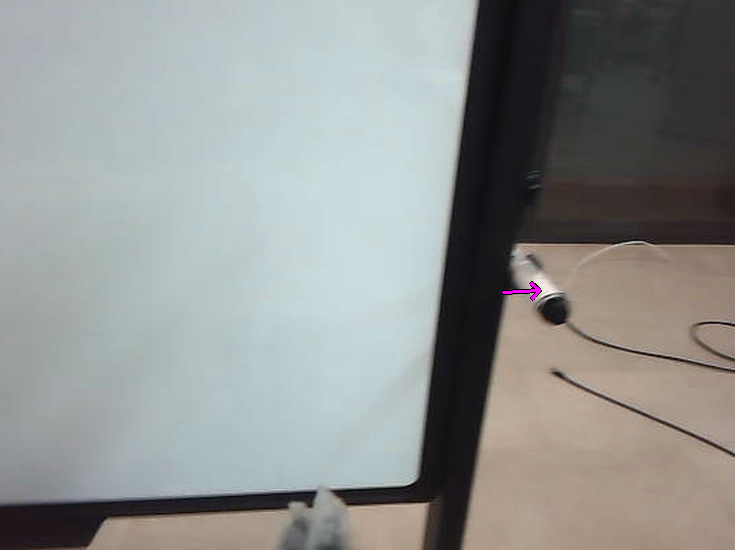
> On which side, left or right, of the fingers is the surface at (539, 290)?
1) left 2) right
2) right
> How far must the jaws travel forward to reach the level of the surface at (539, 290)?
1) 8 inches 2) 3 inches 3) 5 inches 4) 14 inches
1) 8 inches
